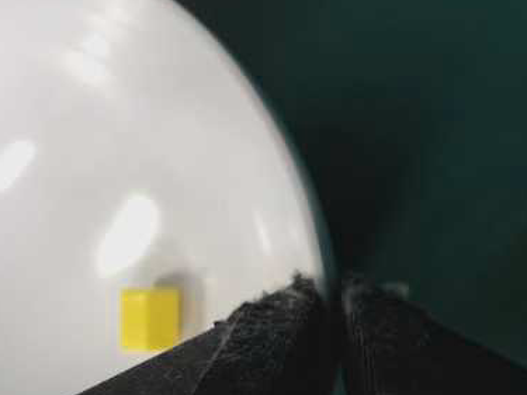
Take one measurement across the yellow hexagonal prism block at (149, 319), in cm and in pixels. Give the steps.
True size ≈ 1.4 cm
Edges: (120, 319), (180, 319)
Size in the image = 180 - 120 = 60 px
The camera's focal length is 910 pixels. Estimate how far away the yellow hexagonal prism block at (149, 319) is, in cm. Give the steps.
Depth = focal length * true size / size in the image = 910 * 1.4 / 60 = 21.2 cm
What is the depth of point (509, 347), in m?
0.221
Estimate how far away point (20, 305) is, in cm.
23.9
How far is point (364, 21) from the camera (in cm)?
23.3
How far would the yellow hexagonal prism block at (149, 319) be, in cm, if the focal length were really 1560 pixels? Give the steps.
Depth = focal length * true size / size in the image = 1560 * 1.4 / 60 = 36.4 cm
